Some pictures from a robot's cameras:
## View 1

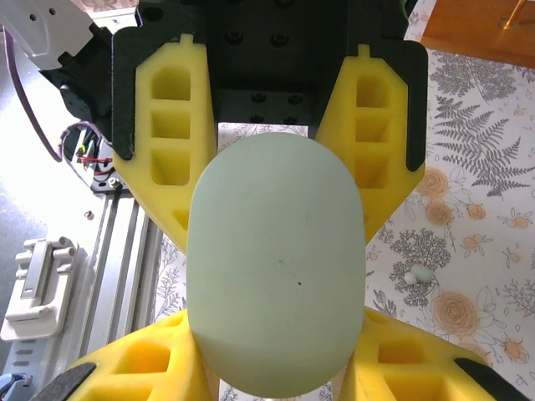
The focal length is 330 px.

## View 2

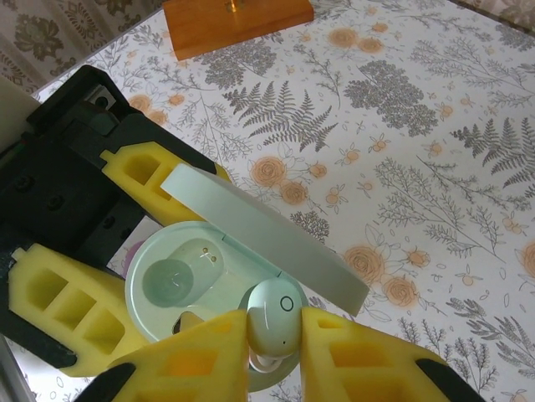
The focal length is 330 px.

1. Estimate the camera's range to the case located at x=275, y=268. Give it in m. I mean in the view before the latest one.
0.070
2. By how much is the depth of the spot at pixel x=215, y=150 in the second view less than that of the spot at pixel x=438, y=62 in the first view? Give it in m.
0.063
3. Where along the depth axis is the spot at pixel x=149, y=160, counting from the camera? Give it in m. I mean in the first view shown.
0.088
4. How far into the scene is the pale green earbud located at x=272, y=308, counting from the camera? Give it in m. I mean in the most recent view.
0.086
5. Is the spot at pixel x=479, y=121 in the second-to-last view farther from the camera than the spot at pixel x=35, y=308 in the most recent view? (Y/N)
Y
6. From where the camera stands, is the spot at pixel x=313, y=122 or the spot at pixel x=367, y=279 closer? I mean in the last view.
spot at pixel x=367, y=279
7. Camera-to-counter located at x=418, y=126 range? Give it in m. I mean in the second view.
0.387
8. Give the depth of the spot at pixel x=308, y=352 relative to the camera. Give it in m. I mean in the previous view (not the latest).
0.069
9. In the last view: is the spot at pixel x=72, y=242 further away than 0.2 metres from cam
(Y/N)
N
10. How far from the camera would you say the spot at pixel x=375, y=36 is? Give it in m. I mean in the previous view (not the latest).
0.096
